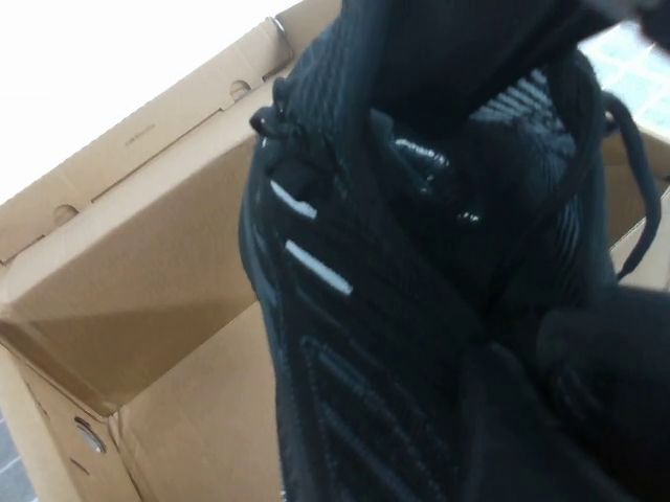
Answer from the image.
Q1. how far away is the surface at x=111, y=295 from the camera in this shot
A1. Roughly 392 millimeters from the viewpoint.

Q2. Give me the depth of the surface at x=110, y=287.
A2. That's 388 millimeters.

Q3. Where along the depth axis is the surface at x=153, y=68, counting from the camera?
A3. Close to 551 millimeters.

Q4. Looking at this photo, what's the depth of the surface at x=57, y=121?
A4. 527 millimeters or so.

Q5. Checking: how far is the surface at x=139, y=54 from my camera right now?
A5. It's roughly 538 millimeters from the lens.

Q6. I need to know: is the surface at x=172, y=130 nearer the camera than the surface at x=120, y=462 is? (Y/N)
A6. N.

